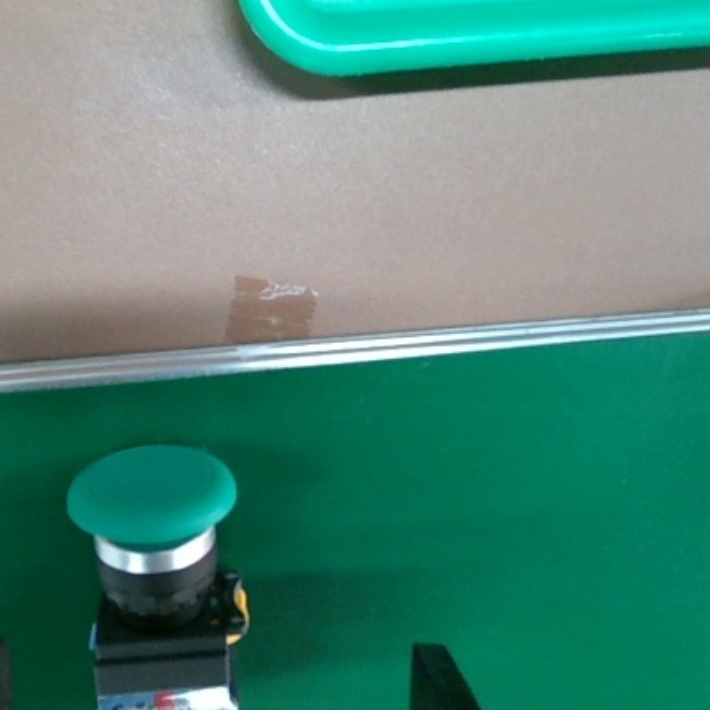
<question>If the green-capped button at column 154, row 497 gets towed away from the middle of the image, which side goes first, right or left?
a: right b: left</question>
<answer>b</answer>
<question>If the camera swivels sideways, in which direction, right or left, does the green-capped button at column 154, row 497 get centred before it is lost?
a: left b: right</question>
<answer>a</answer>
